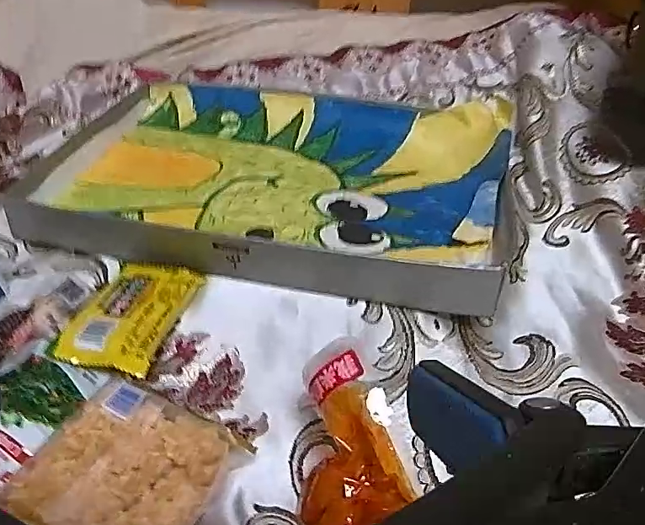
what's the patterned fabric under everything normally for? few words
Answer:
covering a bed or table
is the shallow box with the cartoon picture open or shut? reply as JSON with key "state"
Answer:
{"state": "open"}
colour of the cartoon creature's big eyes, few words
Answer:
white with black pupils
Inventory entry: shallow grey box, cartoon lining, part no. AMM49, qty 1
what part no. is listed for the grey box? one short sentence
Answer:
The grey box is listed as part no. AMM49.
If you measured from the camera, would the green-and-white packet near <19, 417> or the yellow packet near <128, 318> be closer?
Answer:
The green-and-white packet
